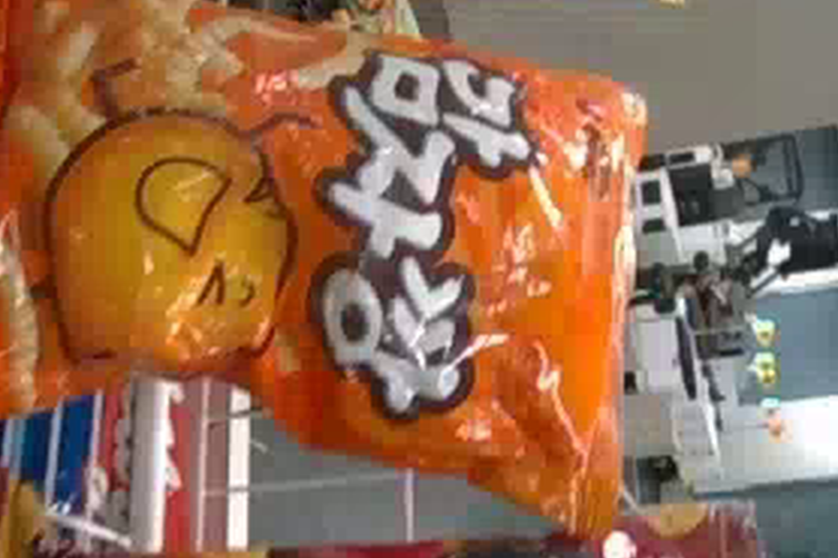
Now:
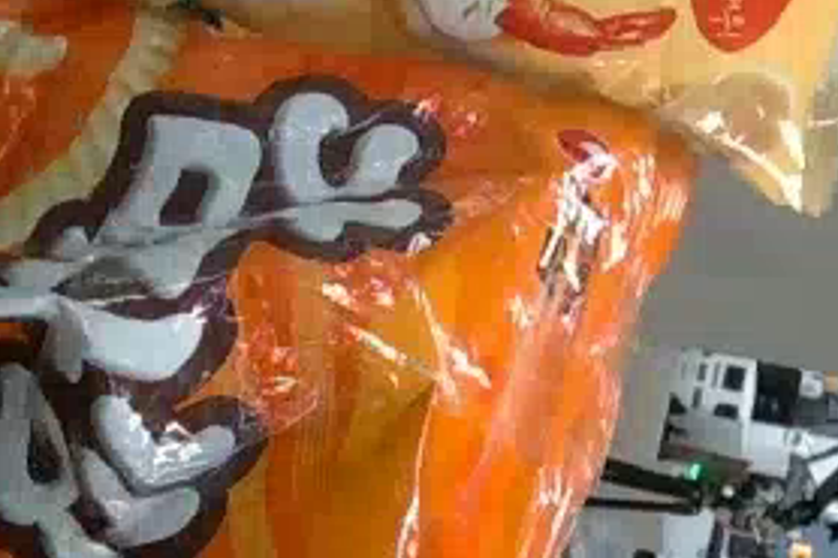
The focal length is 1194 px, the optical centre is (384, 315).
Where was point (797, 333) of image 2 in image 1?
[699, 123]
